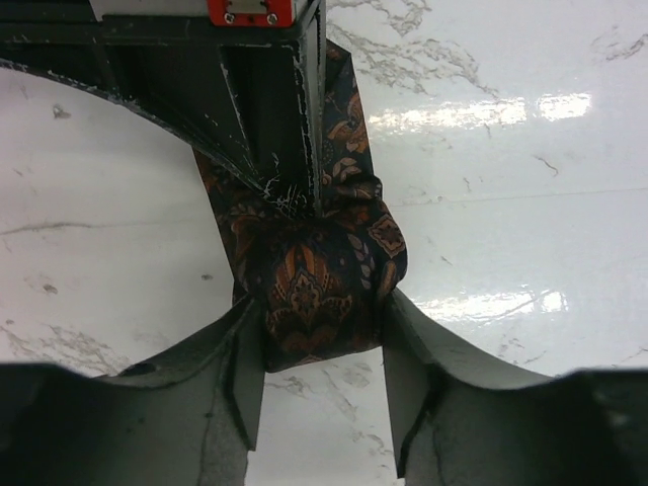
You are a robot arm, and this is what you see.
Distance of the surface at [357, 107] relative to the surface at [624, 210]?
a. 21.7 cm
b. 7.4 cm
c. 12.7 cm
c.
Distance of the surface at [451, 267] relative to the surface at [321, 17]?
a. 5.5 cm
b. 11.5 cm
b.
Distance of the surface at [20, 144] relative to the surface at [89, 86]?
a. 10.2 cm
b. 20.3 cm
a.
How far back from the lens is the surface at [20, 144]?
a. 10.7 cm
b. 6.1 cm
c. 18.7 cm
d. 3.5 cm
c.
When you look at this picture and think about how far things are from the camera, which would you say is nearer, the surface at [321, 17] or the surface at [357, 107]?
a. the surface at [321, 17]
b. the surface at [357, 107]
a.
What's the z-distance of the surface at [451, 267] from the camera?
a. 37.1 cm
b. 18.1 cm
b.
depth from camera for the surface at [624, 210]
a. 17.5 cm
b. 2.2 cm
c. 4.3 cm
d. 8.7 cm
a.
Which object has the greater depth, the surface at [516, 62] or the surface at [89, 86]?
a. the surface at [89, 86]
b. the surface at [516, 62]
b.
